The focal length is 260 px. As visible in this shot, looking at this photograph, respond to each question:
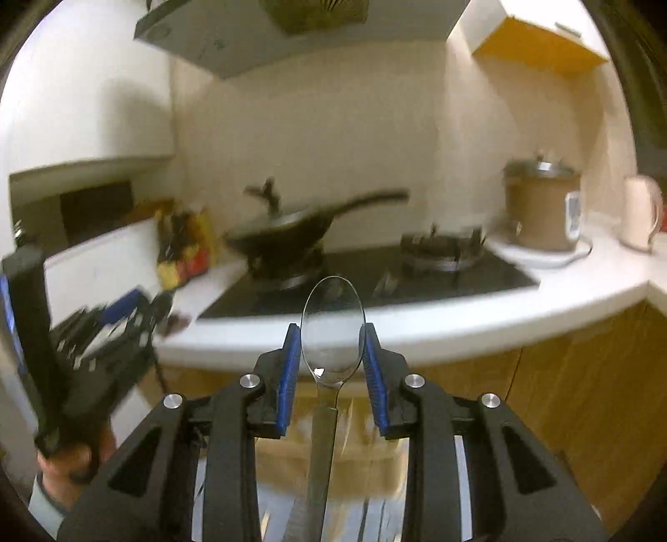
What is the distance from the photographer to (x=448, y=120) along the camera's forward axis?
72.4 cm

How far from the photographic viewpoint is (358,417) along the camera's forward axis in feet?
0.724

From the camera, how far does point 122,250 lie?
2.001ft

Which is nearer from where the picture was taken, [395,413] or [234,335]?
[395,413]

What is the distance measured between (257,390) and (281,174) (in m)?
0.900

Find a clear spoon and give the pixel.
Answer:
(332, 329)

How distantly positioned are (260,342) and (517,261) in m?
0.594

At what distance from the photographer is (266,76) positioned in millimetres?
739

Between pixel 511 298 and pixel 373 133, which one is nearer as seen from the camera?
pixel 511 298

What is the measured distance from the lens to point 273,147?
841mm

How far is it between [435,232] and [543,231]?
32.4 centimetres

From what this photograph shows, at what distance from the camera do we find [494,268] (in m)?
0.492

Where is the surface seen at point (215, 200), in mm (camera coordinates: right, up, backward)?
(-472, 287, -934)

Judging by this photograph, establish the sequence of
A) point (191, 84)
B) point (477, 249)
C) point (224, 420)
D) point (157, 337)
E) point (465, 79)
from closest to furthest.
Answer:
point (224, 420) → point (157, 337) → point (477, 249) → point (465, 79) → point (191, 84)

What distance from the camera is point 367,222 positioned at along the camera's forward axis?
898 mm

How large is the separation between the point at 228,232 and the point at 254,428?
0.621 meters

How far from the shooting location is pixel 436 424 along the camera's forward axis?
0.187 feet

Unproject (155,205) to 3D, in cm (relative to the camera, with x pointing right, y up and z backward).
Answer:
(-68.3, 25.5, -79.6)
